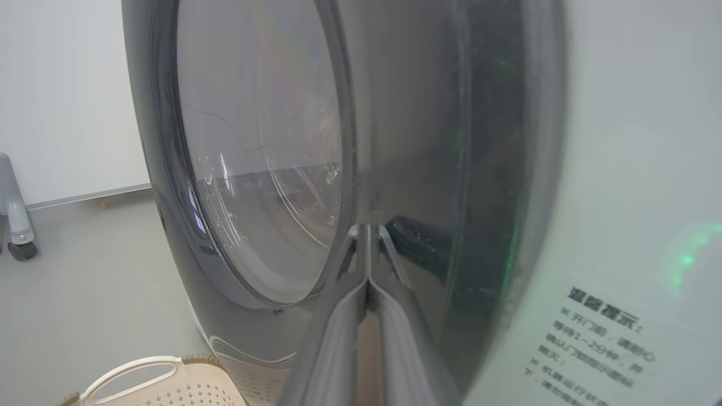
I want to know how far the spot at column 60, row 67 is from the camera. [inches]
Maybe 31.1 in.
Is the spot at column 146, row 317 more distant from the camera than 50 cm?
Yes.
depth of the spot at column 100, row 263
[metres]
It's roughly 0.786 m from the lens.
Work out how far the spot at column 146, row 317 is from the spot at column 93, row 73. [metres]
Approximately 0.703 m.
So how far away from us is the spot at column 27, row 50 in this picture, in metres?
0.738 m.
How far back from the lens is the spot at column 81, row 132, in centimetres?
The depth is 84.9 cm.
